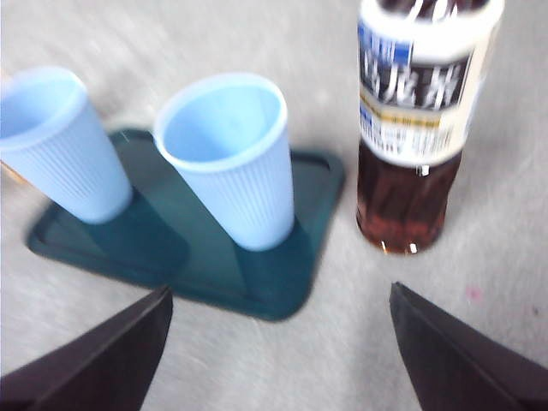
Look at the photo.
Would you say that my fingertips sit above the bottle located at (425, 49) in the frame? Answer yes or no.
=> No.
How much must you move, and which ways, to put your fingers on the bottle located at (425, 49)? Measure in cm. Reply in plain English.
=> I'd say 5.6 cm to the right, 7.4 cm up and 6.0 cm forward.
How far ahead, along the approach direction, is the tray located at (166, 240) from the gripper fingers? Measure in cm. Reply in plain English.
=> About 18.5 cm along the axis.
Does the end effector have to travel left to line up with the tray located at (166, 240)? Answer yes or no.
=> yes
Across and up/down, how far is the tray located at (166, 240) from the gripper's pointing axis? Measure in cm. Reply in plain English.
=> To line the gripper up with the tray located at (166, 240) in its own frame, it should move 9.6 cm to the left and 7.2 cm down.
